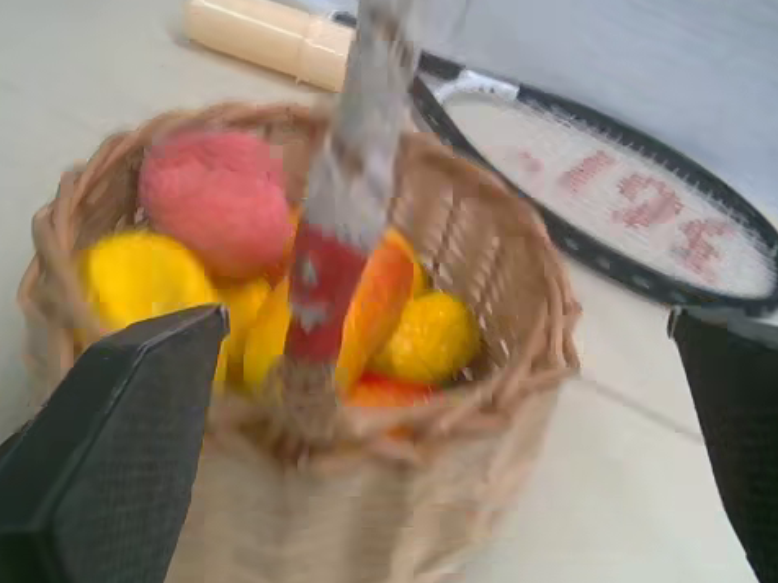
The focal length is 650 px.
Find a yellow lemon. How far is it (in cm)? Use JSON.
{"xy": [433, 342], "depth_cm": 27.9}
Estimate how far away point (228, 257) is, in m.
0.253
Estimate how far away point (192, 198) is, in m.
0.249
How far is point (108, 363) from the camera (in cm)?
7.2
